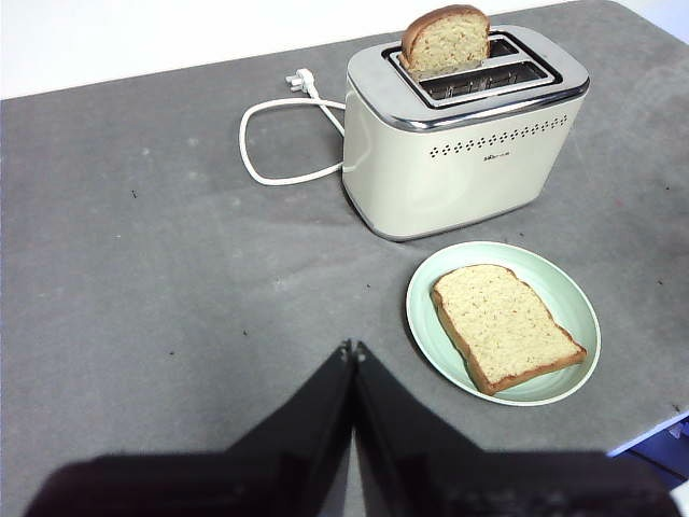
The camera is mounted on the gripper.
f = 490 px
### What's the camera depth reading for pixel 20,135? Use a full sentence.
Pixel 20,135 is at a depth of 0.698 m.

### Farther one, pixel 317,255 or the toaster at pixel 452,151? Use a full sentence.
Between pixel 317,255 and the toaster at pixel 452,151, the one lying at greater depth is pixel 317,255.

### What is the distance between the camera and the plate at pixel 565,298? Use a full sentence.
From the viewpoint of this photo, the plate at pixel 565,298 is 0.538 m away.

### Under 0.9 m from the camera, pixel 574,260?
Yes.

